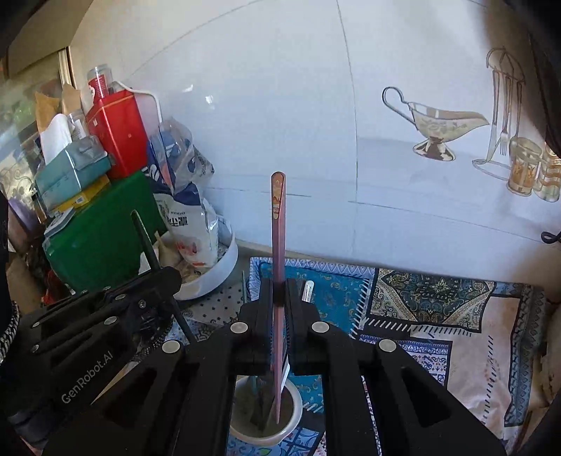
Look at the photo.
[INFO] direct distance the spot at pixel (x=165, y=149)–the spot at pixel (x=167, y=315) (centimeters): 27
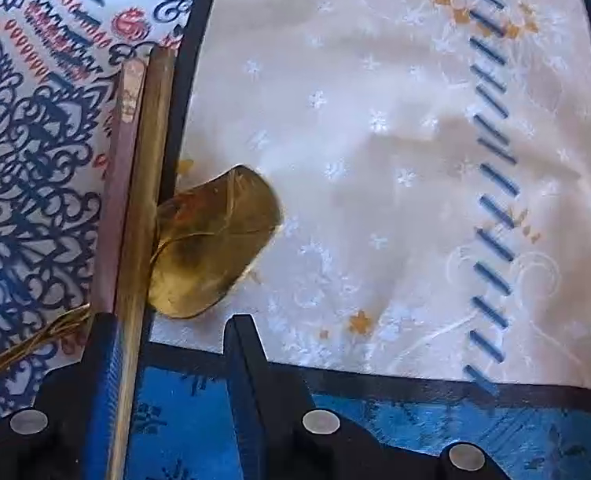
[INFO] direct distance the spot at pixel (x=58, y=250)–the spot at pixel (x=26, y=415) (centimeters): 7
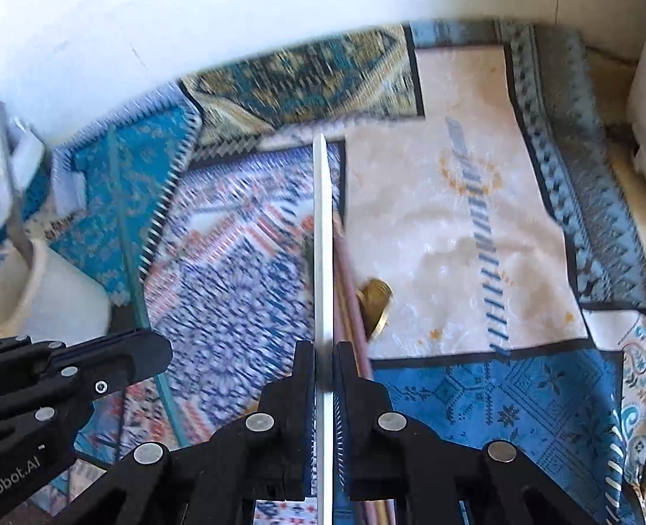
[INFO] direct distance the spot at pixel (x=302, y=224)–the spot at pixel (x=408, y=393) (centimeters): 15
